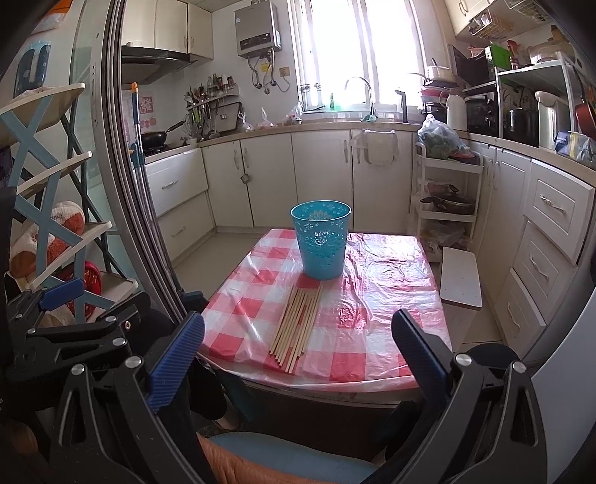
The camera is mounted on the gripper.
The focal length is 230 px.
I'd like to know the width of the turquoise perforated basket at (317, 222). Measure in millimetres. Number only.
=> 112
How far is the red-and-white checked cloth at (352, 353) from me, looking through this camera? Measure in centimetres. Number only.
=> 35.8
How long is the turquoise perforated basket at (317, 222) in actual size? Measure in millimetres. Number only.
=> 198
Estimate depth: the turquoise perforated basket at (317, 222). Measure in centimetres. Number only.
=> 47.1
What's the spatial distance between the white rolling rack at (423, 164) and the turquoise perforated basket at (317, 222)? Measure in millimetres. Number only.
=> 931
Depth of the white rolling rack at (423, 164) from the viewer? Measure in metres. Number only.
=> 1.029
